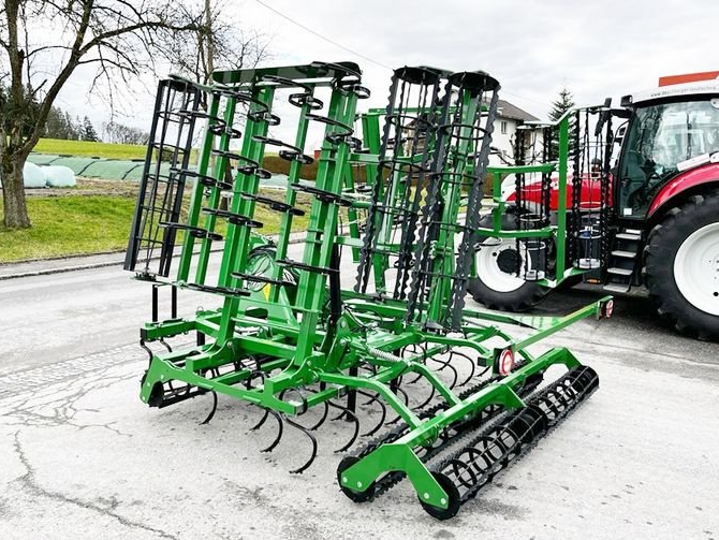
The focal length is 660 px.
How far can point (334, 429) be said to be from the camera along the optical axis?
4.19 m

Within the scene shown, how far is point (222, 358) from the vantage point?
13.8 feet

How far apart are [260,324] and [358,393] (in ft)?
3.52

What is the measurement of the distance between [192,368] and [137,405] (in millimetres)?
882

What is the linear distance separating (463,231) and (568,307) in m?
4.77

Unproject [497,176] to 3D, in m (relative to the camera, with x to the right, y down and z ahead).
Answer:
(1.34, -0.90, 6.42)

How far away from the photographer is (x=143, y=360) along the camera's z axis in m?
5.79

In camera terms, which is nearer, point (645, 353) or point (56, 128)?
point (645, 353)

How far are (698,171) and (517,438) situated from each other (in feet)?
15.0

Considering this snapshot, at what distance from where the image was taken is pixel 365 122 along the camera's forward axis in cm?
606

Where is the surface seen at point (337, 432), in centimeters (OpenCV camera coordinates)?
(-14, 102, 415)

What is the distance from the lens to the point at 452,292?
4514 millimetres

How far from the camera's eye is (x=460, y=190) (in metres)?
4.68

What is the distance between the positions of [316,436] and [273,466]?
49cm

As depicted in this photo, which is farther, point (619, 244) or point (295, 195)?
point (619, 244)

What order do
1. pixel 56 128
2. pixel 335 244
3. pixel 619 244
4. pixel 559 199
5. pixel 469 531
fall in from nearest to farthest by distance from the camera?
1. pixel 469 531
2. pixel 335 244
3. pixel 559 199
4. pixel 619 244
5. pixel 56 128

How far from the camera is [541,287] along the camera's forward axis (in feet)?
25.6

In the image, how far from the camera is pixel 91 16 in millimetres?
14469

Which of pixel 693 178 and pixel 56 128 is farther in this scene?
pixel 56 128

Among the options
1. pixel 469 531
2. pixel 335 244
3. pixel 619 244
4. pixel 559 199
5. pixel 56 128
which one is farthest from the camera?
pixel 56 128

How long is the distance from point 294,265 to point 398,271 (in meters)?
0.79

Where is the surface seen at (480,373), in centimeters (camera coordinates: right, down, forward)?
(103, 88, 563)

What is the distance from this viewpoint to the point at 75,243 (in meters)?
14.7
